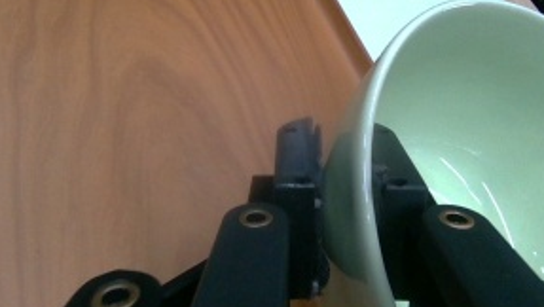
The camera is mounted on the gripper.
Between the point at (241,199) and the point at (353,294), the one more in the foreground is the point at (353,294).
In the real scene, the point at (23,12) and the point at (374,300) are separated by 0.21 m, point to point.
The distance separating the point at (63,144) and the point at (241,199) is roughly 0.08 m.
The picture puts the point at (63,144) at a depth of 0.18 m.
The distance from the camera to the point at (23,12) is 0.20 m.
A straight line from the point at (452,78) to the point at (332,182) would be 0.10 m long.
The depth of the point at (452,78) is 0.16 m.
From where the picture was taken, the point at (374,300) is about 0.07 m away.
